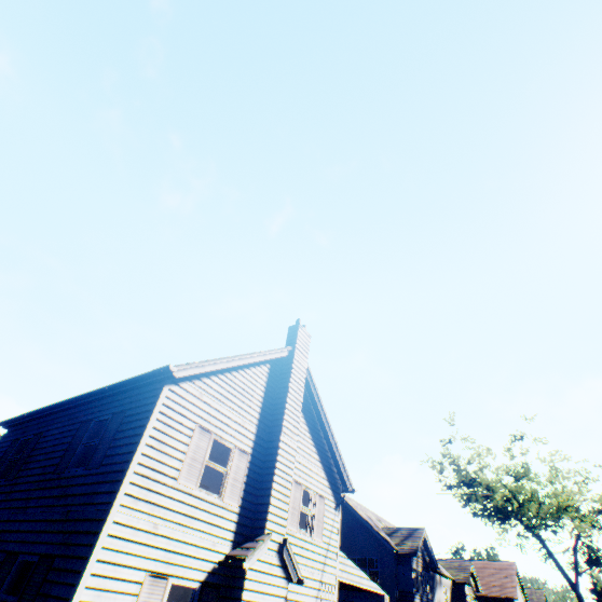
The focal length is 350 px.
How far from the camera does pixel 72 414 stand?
1170 cm

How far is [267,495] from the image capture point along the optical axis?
423 inches

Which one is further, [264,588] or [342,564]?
[342,564]

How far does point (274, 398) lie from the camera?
1335 cm

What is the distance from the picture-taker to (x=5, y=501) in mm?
10380

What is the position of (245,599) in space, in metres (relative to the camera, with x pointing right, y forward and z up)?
(-1.46, 8.66, -7.94)

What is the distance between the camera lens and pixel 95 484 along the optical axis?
832 centimetres

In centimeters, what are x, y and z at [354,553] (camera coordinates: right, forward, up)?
(424, 2635, -2048)

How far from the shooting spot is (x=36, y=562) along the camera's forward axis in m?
7.62

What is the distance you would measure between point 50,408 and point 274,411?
7966 millimetres

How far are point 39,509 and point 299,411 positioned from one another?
8.29 m

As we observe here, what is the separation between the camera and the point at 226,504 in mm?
9859

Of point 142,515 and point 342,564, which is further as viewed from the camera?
point 342,564

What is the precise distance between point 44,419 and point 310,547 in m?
11.0

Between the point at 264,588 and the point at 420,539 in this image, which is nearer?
the point at 264,588

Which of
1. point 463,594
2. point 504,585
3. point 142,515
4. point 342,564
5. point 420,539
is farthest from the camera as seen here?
point 504,585

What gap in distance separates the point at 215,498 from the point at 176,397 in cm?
312

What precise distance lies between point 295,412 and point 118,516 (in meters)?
6.90

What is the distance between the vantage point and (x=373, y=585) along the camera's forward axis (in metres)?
15.0

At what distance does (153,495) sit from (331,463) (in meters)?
9.09

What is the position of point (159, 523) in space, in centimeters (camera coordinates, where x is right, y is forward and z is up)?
(-343, 809, -549)

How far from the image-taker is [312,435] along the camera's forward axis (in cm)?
1473

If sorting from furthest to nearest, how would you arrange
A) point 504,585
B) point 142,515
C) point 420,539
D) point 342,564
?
point 504,585, point 420,539, point 342,564, point 142,515
